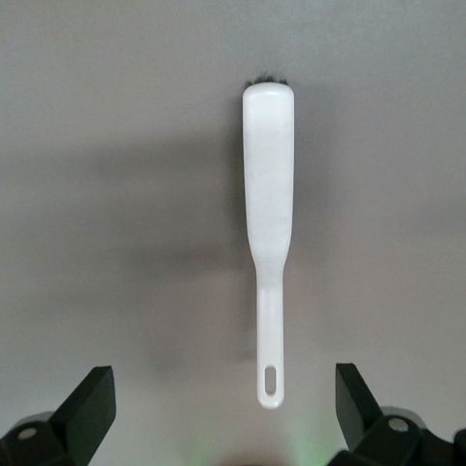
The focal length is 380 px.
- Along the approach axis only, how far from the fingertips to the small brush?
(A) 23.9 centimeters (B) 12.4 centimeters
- B
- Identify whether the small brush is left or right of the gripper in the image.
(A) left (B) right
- B
